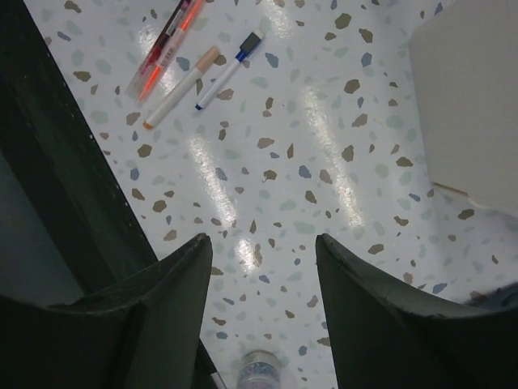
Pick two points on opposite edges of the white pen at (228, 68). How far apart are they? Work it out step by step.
Physical size ≈ 11.2 cm
Endpoints: (195, 108), (261, 31)
Apparent size = √((261 − 195)² + (108 − 31)²) = 101 px
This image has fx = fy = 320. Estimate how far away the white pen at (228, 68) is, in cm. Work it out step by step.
Depth = focal length × physical size / apparent size = 320 × 11.2 / 101 = 35.5 cm
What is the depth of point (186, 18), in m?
0.351
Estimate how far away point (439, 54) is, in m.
0.303
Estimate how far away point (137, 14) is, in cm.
35.6
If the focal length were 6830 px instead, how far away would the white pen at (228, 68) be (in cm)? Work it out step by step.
Depth = focal length × physical size / apparent size = 6830 × 11.2 / 101 = 757.4 cm
